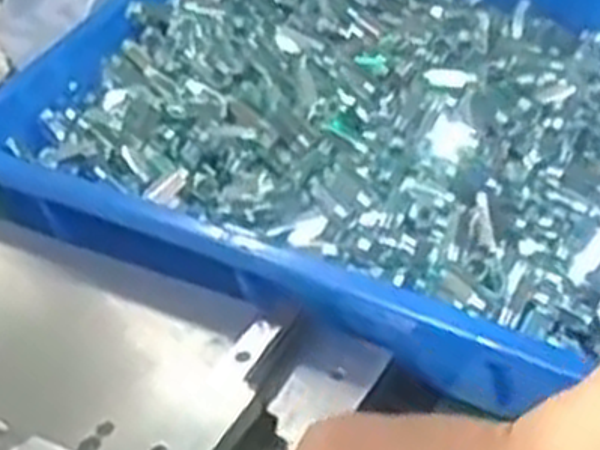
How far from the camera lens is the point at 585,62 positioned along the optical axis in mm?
560

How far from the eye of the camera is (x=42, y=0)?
673 millimetres

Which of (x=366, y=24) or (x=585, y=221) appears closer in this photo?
(x=585, y=221)

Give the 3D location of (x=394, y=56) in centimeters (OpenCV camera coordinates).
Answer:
(4.7, -8.3, 57.9)

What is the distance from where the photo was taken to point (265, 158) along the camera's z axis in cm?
54.2

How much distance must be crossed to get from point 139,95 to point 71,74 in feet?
0.216

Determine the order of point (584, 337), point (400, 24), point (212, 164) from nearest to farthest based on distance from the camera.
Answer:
point (584, 337) → point (212, 164) → point (400, 24)

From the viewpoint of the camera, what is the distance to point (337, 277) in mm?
467

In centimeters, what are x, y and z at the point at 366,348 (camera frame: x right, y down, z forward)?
(2.7, 5.1, 47.9)

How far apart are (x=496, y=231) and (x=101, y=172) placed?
0.593 feet

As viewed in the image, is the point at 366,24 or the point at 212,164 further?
the point at 366,24

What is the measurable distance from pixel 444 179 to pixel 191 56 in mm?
157

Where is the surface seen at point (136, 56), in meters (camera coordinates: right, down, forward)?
(-0.085, -0.088, 0.619)

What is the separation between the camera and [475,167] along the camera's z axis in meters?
0.512

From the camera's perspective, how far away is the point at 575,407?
0.314m

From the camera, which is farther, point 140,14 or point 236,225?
point 140,14

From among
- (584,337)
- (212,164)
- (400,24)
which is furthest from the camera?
(400,24)

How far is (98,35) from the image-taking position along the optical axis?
0.631 meters

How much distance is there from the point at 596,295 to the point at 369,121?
13.6 cm

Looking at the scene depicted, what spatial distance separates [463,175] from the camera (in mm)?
510

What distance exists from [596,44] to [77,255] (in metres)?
0.270

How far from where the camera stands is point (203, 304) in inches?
20.41

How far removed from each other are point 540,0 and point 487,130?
0.112m
